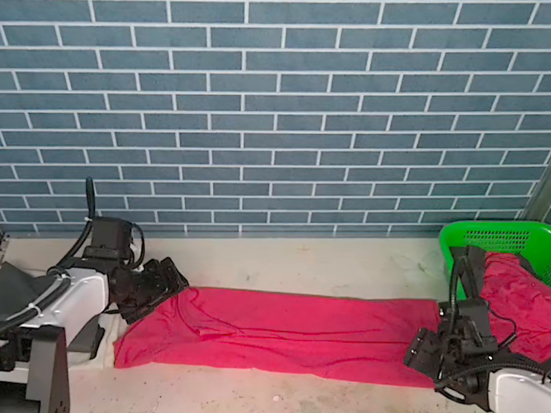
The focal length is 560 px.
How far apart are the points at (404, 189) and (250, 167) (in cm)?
33.2
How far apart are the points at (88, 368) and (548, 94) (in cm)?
97.2
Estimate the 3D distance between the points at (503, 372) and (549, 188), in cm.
66.8
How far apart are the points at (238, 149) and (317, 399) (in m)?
0.50
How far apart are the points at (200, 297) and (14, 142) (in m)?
0.47
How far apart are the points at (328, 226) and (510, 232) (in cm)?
37.6
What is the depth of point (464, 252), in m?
1.10
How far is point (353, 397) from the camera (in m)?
0.99
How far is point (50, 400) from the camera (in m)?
0.56
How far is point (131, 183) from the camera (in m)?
1.16
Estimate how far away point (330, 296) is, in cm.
112.8
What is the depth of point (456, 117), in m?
1.05
